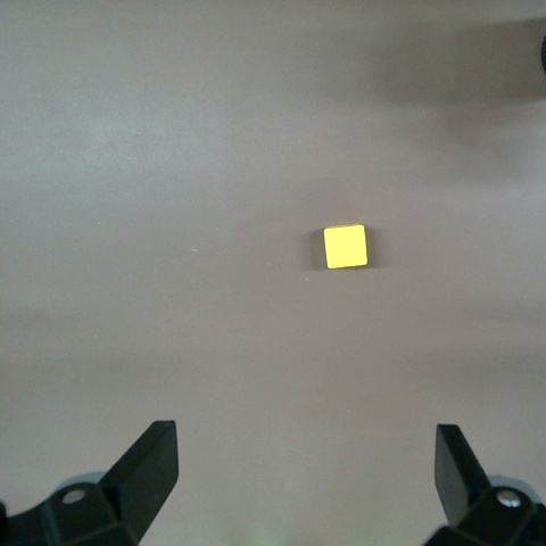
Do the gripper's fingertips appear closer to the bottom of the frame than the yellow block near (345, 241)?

yes

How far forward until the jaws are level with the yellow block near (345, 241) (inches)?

about 15.1 in

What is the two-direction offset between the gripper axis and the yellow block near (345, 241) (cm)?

right by 2.1 cm, up by 5.6 cm

